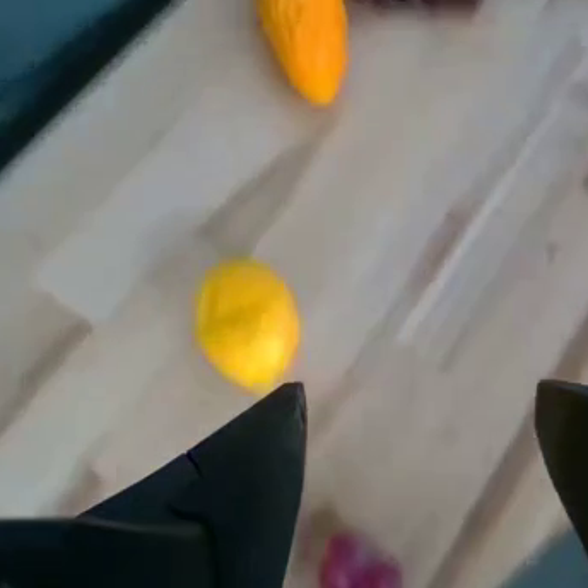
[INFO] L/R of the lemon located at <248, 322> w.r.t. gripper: Left
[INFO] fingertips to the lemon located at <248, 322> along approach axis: 14.3 centimeters
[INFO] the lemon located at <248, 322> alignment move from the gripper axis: Left: 6.9 centimeters and down: 4.1 centimeters
